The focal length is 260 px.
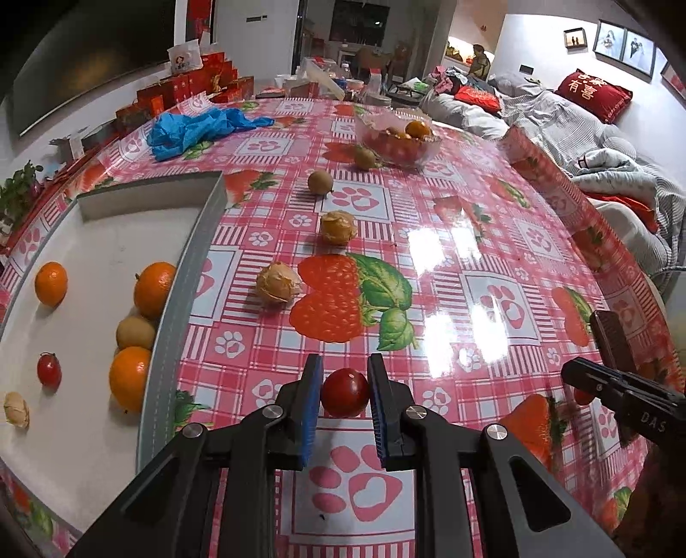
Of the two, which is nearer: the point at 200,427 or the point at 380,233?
the point at 200,427

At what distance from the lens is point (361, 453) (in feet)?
0.402

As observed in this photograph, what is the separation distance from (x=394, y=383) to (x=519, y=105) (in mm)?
2595

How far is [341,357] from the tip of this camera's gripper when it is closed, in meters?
0.025

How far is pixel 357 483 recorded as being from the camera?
112mm

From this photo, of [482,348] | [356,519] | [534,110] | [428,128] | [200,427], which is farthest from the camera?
[534,110]

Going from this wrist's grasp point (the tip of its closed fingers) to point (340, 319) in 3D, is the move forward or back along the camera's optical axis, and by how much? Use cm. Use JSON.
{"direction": "forward", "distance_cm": 4.1}

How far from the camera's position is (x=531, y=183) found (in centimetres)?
40.4

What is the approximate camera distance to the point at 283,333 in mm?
160

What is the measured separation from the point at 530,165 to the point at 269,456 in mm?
651

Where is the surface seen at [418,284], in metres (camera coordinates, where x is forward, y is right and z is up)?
(0.199, 0.056, 0.007)

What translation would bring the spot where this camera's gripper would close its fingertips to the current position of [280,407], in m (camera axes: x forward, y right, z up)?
(-0.049, -0.022, -0.003)

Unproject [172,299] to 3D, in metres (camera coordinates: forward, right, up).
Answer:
(0.124, -0.096, -0.003)

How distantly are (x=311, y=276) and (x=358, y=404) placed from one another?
106mm

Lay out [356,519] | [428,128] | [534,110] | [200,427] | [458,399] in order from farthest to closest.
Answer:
[534,110] > [428,128] > [458,399] > [356,519] > [200,427]

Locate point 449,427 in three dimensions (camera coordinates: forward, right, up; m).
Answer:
(0.070, 0.032, -0.041)

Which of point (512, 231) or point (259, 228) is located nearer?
point (259, 228)

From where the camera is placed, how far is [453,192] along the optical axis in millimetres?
305

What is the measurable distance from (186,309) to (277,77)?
1.295 m

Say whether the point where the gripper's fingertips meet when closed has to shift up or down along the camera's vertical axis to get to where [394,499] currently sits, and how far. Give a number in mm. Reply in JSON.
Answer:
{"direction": "down", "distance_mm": 74}

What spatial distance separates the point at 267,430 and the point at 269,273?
0.105 m

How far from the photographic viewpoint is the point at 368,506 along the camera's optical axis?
104 mm

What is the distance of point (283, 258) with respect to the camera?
197 millimetres

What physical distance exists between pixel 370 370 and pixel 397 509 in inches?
3.28

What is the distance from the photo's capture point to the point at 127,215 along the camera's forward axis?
0.201 meters

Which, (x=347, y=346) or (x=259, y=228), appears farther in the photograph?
(x=259, y=228)

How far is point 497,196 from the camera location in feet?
1.085
